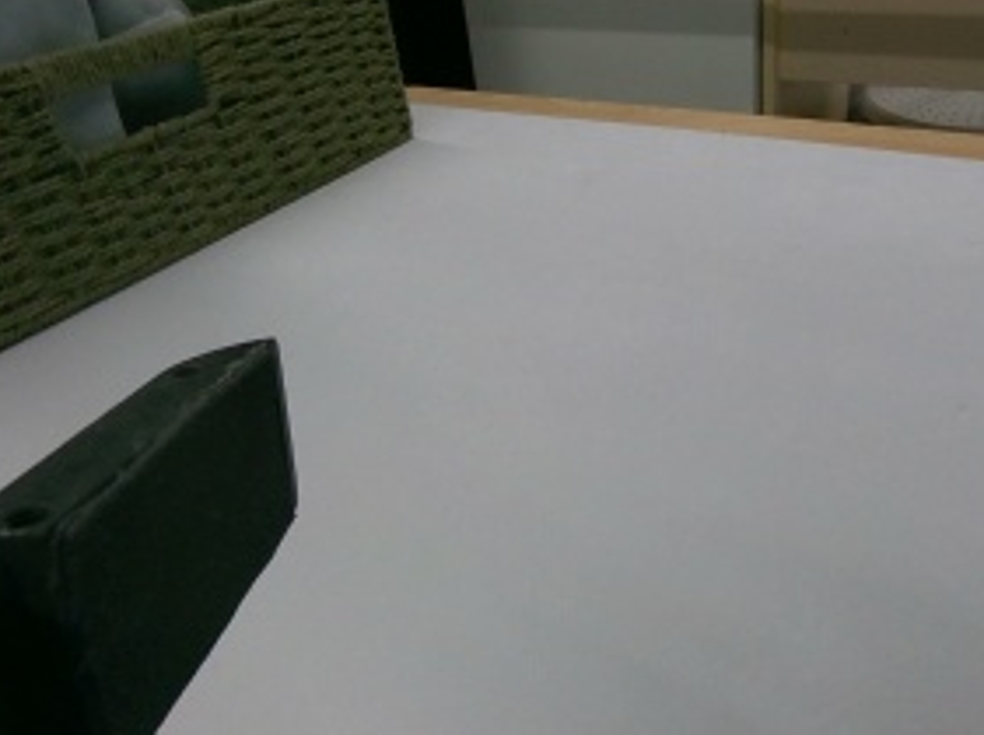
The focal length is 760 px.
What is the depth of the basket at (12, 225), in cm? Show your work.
True span ≈ 11.6 cm
Edges: (43, 58), (149, 271)
Apparent span = √((149 - 43)² + (271 - 58)²) = 238 px
Depth = focal length × true span / apparent span = 760 × 11.6 / 238 = 37.0 cm
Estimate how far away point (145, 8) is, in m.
0.40
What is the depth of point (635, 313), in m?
0.34
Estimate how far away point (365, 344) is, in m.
0.34
